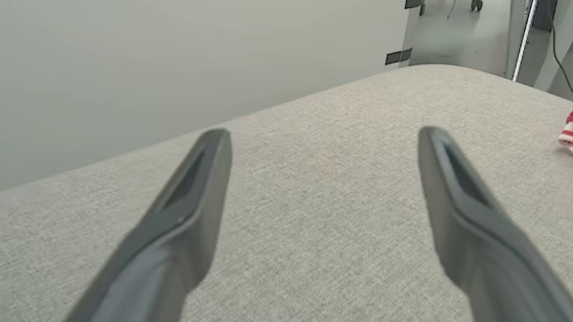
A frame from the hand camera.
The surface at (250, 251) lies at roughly 9.8 in from the camera.
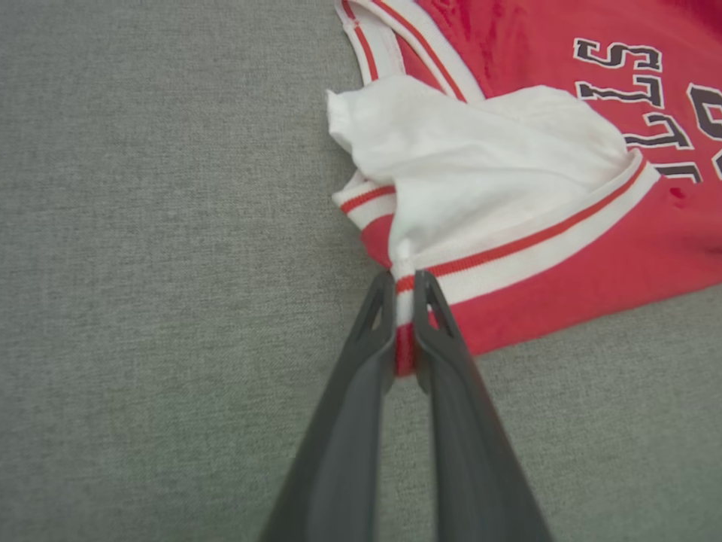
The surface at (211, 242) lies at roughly 5.9 in from the camera.
